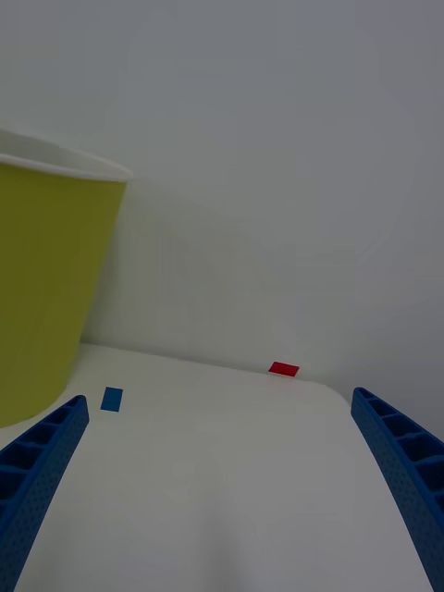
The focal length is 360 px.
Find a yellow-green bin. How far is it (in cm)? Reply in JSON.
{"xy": [57, 220], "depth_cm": 25.1}
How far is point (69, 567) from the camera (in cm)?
23.3
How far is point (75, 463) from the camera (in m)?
0.303
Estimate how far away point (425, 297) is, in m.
0.528
